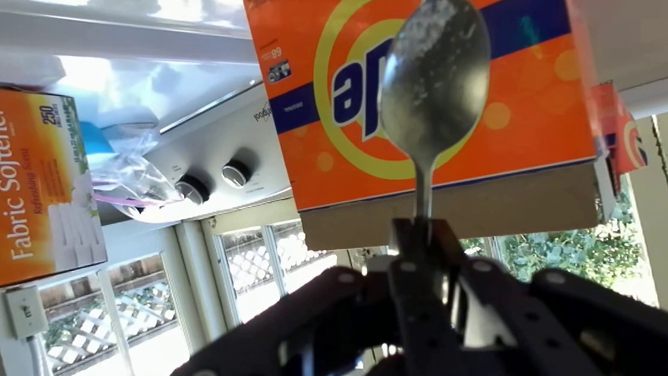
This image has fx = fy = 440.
Comparing the surface at (65, 237) with the surface at (467, 150), the nearer to the camera is the surface at (467, 150).
The surface at (11, 159) lies at roughly 41 cm from the camera.
The surface at (454, 318) is at a depth of 13 cm.
In this image, the depth of the surface at (592, 43) is roughly 41 cm.
The real-world distance between the surface at (65, 237) and the surface at (171, 2) is approximately 26 cm.
Relative to the camera, the surface at (171, 2) sits at a depth of 35 cm.
The surface at (85, 311) has a depth from the camera of 204 cm.
